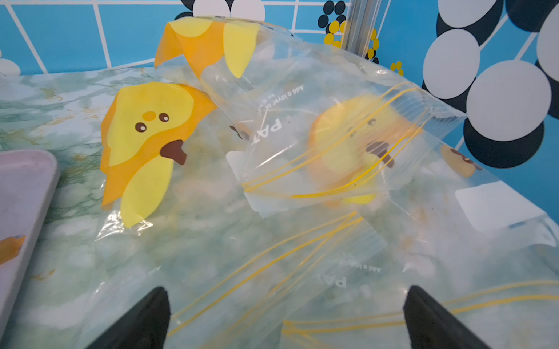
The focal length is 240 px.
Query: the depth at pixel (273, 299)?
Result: ~6.6 inches.
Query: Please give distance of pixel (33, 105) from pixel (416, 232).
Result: ~16.4 inches.
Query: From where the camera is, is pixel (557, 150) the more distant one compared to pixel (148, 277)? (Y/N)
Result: Y.
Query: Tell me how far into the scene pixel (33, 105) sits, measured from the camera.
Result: ~10.7 inches.
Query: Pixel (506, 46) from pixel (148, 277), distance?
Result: ~15.3 inches.
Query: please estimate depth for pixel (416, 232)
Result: ~8.3 inches.
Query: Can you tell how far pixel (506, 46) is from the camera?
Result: ~9.9 inches.
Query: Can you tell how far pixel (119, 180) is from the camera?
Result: ~6.7 inches.
